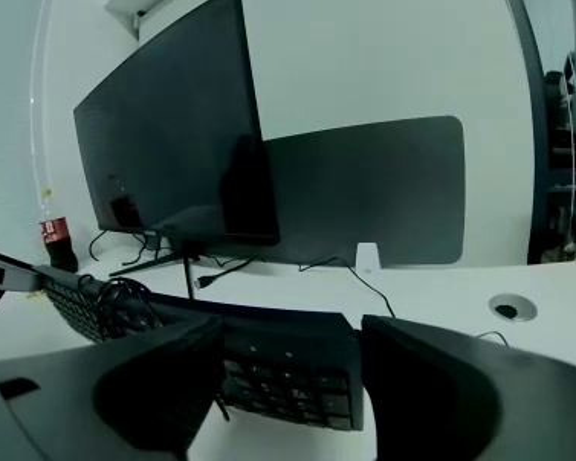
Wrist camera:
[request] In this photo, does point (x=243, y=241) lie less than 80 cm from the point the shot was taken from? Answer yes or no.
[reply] Yes
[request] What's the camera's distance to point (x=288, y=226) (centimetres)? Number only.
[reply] 44.5
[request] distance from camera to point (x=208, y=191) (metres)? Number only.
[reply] 0.344
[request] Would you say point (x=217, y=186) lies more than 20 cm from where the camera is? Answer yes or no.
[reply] Yes
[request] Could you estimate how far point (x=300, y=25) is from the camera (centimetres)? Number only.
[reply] 49.4
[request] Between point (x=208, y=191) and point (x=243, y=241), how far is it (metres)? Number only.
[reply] 0.095
